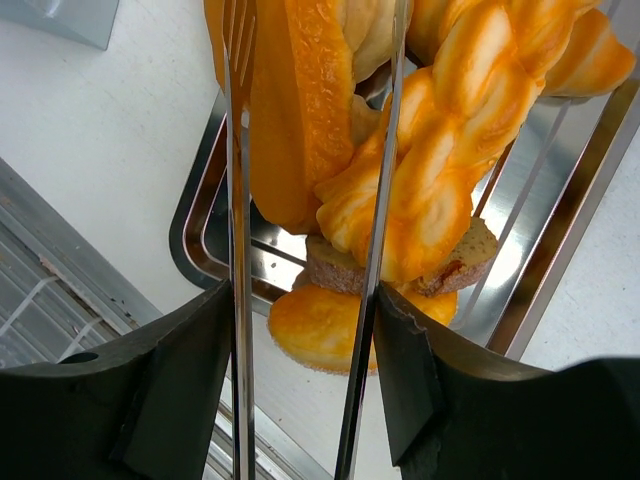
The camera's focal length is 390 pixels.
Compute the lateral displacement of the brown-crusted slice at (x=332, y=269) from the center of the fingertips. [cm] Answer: right by 1.3 cm
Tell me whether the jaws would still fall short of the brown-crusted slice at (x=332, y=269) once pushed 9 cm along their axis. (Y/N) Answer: N
